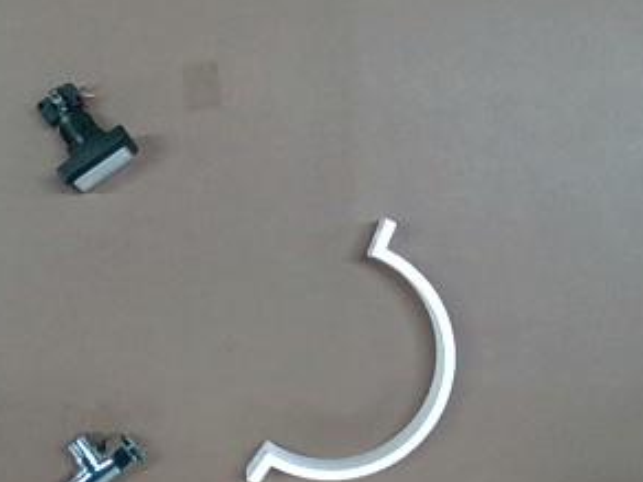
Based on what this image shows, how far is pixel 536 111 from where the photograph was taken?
592 millimetres

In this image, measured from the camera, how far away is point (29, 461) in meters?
0.555

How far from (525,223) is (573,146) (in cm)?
5.9

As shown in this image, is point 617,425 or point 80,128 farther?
point 617,425

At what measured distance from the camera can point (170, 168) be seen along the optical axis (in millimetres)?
567

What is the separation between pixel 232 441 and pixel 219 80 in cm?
24.1

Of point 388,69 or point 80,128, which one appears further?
point 388,69

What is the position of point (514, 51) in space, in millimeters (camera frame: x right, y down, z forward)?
(123, -121, 591)

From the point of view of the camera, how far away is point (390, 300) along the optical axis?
58.1 cm

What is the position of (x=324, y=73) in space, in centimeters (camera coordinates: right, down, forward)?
(0.0, -10.8, 57.8)

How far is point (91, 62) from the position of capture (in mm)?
562

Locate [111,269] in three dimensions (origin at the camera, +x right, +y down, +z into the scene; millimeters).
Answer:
(-141, 19, 562)

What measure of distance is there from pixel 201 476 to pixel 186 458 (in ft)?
0.053

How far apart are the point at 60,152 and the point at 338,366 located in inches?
9.19

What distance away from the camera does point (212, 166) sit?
0.570 m

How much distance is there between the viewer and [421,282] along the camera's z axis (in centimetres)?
56.8

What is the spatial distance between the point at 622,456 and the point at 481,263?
167 mm

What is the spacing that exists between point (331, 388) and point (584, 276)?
0.185m

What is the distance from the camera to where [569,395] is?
593 millimetres

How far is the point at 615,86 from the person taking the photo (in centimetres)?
59.7
